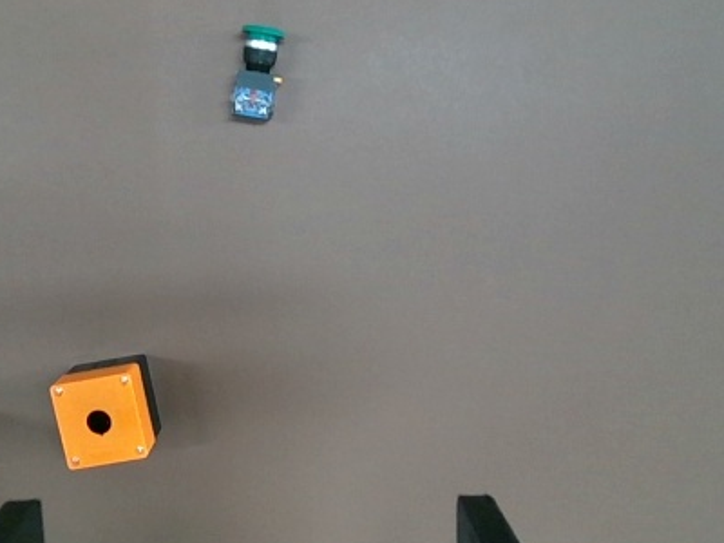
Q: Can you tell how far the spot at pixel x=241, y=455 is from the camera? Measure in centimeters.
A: Approximately 67.1 centimeters.
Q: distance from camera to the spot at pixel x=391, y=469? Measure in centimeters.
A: It's 68.4 centimeters away.
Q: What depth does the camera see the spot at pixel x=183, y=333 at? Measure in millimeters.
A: 647 millimeters, roughly.
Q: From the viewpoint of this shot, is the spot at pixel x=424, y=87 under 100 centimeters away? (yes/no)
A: Yes.
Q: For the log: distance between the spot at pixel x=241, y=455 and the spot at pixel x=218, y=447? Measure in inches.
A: Looks like 0.9 inches.
